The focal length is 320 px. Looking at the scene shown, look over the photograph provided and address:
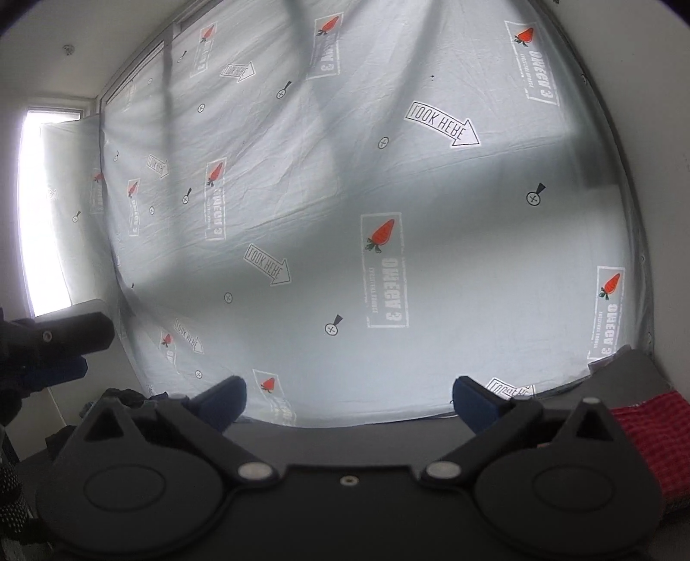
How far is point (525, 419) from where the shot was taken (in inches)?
2.84

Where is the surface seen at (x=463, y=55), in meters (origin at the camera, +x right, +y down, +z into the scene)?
(0.230, -0.500, 0.487)

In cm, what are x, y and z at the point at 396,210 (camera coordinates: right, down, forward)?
(8.4, -16.6, 58.5)

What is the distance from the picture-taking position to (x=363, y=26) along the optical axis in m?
0.549

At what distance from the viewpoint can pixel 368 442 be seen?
689mm

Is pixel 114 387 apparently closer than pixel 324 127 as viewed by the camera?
No

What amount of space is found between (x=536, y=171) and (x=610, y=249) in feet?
0.768

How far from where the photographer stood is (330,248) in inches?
25.70

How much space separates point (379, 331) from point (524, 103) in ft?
1.843

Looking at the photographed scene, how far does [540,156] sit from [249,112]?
2.256 feet

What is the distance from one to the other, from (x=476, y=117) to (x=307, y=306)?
527mm

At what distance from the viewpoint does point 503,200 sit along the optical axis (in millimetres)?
532

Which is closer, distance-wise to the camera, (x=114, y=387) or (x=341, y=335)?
(x=341, y=335)

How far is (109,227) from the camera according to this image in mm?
1049

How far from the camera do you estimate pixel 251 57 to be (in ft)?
2.191

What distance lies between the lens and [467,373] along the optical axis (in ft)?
2.068

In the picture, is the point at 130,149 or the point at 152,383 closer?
the point at 130,149
